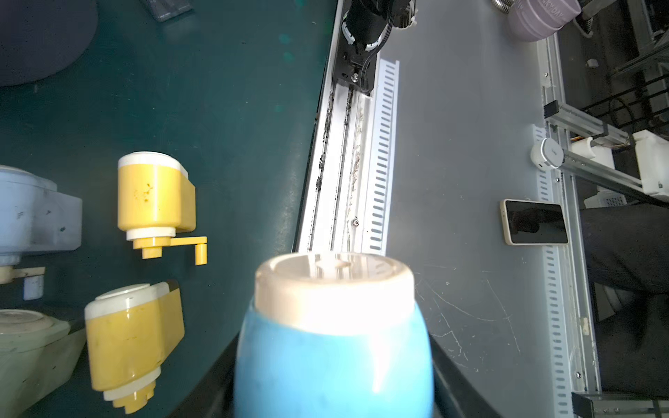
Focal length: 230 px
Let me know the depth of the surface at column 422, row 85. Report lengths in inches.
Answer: 17 inches
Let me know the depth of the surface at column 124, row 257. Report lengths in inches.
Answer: 10 inches
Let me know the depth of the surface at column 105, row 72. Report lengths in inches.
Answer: 11 inches
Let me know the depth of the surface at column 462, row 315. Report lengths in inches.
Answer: 14 inches
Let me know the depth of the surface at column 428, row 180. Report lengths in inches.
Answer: 15 inches
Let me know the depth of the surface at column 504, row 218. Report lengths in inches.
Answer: 16 inches
